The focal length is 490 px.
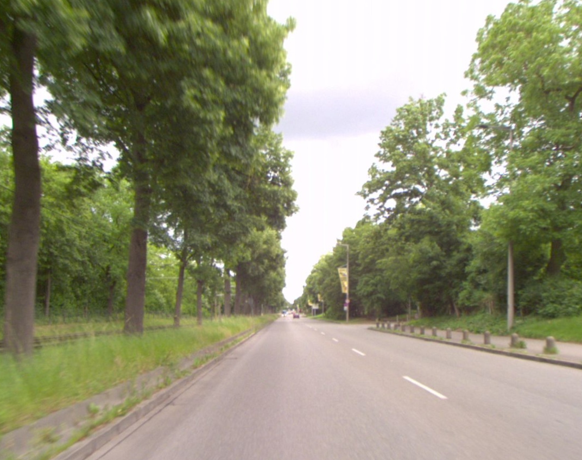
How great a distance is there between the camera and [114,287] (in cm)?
5257

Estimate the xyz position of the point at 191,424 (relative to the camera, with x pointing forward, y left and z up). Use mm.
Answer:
(7179, 1541, -2990)

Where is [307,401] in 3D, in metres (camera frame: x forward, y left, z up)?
(8.98, -0.31, -3.26)

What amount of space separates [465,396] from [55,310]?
38575 mm

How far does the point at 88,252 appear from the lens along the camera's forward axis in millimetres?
45685

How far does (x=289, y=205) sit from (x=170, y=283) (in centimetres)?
6686

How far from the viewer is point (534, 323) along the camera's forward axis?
2536 centimetres

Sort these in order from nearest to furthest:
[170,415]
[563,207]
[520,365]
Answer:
[170,415], [520,365], [563,207]

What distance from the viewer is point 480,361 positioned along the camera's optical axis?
16.1m

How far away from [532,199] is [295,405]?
19676 millimetres

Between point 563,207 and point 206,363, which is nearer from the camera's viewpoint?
point 206,363

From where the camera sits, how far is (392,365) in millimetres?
14405

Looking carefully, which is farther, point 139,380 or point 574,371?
point 574,371

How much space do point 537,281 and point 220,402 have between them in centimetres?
2670

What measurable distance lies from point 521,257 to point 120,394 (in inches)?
1072

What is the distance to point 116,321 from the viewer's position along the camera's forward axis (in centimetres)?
5020

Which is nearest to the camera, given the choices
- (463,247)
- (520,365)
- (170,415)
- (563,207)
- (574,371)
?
(170,415)

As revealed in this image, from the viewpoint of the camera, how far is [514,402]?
339 inches

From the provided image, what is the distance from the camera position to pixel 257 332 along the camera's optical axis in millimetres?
37192

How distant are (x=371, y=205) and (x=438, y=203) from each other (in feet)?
19.7

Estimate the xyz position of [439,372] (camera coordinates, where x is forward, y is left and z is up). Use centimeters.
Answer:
(1270, -393, -379)

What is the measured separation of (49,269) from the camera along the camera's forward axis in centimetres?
3888

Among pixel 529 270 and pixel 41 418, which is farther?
pixel 529 270
